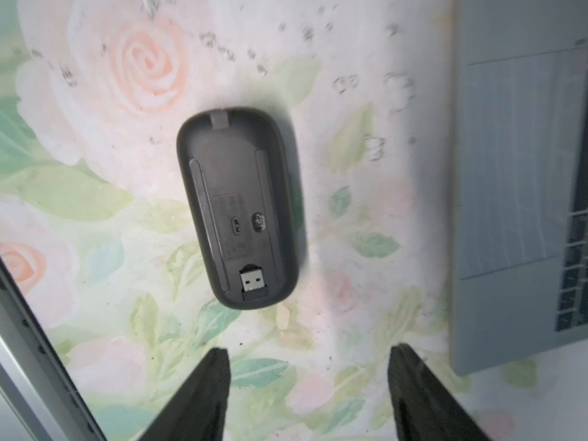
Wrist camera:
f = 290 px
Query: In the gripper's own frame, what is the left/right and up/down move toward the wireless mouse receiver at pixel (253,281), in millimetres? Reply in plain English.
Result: To line the gripper up with the wireless mouse receiver at pixel (253,281) in its own frame, it should move 28 mm left and 31 mm down.
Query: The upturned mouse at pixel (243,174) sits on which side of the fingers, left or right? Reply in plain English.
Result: The upturned mouse at pixel (243,174) is positioned to the gripper's left.
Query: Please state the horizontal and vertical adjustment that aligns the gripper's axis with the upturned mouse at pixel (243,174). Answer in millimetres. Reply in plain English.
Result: The alignment correction needed for the upturned mouse at pixel (243,174) in the gripper's frame is 31 mm left and 29 mm up.
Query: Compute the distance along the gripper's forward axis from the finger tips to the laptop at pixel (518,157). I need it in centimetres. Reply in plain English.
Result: Looking down the gripper's axis, the fingertips are behind the laptop at pixel (518,157) by 12.3 cm.
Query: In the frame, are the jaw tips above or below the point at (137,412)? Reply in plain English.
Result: In the frame, the jaw tips are above the point at (137,412).
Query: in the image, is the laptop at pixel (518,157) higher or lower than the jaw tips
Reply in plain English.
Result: The laptop at pixel (518,157) is higher in the image.
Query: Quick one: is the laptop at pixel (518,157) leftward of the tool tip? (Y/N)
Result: N.
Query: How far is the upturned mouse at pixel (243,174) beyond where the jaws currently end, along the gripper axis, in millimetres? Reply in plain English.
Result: Along the gripper's pointing direction, the upturned mouse at pixel (243,174) lies ahead of the fingertips by 73 mm.
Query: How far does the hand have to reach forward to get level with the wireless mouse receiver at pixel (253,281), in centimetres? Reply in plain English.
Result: Along the tool axis, the wireless mouse receiver at pixel (253,281) sits beyond the tool tip by 6.6 cm.
